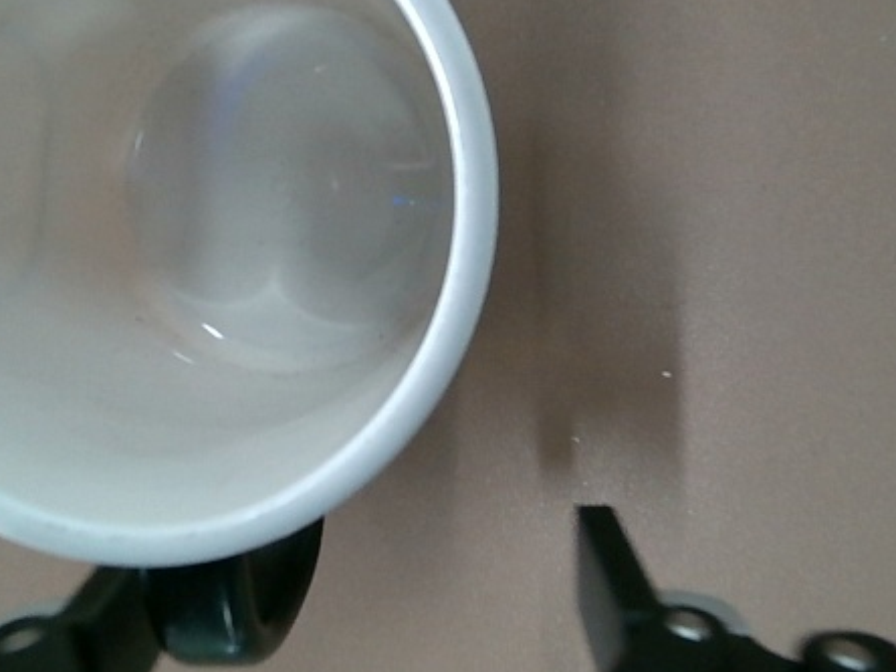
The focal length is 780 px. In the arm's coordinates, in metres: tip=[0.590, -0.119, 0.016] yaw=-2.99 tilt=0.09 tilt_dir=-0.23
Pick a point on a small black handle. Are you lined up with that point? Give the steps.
Small black handle: at (220, 612)
Spot straight below the gripper: (392, 487)
Error right in the picture ≈ -0.018 m
Error up in the picture ≈ 0.008 m (measured in the arm's xy plane; from this camera angle, the point appears below the landing spot)
Picture right, in the arm's axes = (cos(yaw), sin(yaw)) = (cos(-2.99), sin(-2.99)) = (-0.989, -0.151)
Picture up, in the arm's axes = (-sin(yaw), cos(yaw)) = (0.151, -0.989)
Move = error right × picture right + error up × picture up = -0.018 × (-0.989, -0.151) + 0.008 × (0.151, -0.989) = (0.019, -0.005) m
New position = tip + move = (0.590, -0.119) + (0.019, -0.005) = (0.609, -0.124) m
Distance to move = √(0.019² + (-0.005)²) = 0.01965 m
Lined up (within 0.02 m)? 0.01965 < 0.02, so yes
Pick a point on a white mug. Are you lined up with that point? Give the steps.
White mug: at (140, 160)
Spot straight below the gripper: (392, 487)
Error right in the picture ≈ -0.060 m
Error up in the picture ≈ 0.079 m
Picture right, in the arm's axes = (cos(yaw), sin(yaw)) = (cos(-2.99), sin(-2.99)) = (-0.989, -0.151)
Picture up, in the arm's axes = (-sin(yaw), cos(yaw)) = (0.151, -0.989)
Move = error right × picture right + error up × picture up = -0.060 × (-0.989, -0.151) + 0.079 × (0.151, -0.989) = (0.071, -0.069) m
New position = tip + move = (0.590, -0.119) + (0.071, -0.069) = (0.661, -0.188) m
Distance to move = √(0.071² + (-0.069)²) = 0.099 m
Lined up (within 0.02 m)? 0.099 ≥ 0.02, so no
